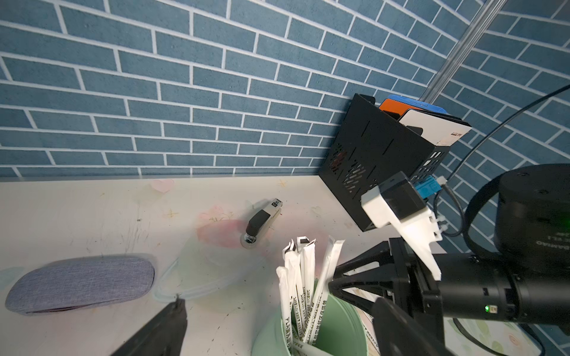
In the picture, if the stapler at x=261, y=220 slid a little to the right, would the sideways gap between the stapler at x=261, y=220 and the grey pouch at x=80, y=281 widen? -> Yes
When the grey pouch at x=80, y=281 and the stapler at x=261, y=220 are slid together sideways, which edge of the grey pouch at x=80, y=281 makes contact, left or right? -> Right
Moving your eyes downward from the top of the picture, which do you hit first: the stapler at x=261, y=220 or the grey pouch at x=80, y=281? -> The stapler
